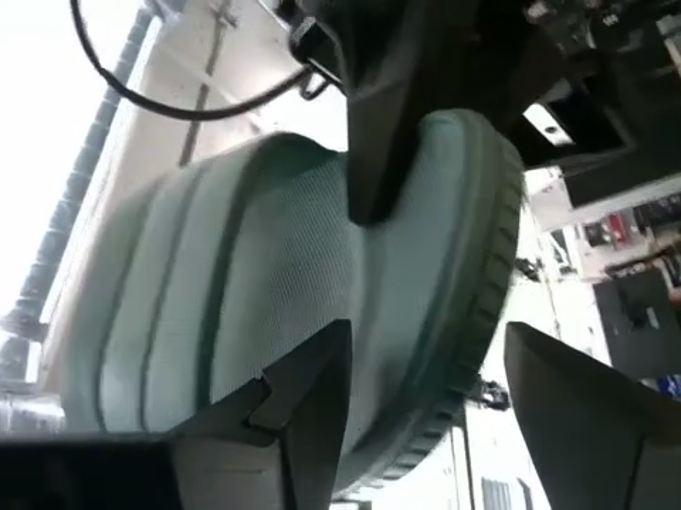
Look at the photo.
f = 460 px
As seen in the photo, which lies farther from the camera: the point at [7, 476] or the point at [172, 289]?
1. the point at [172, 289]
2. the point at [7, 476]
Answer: 1.
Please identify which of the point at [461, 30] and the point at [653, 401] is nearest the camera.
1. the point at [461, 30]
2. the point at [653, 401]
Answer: 2.
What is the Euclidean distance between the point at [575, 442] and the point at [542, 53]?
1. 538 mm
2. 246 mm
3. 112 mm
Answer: 3.
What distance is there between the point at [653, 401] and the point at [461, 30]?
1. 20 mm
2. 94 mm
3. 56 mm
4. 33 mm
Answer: 2.
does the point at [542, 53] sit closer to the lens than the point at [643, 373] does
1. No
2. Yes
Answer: 2.
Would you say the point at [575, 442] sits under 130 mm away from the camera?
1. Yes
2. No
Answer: 1.
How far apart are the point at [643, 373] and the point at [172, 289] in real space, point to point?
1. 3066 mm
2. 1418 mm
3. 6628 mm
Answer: 1.
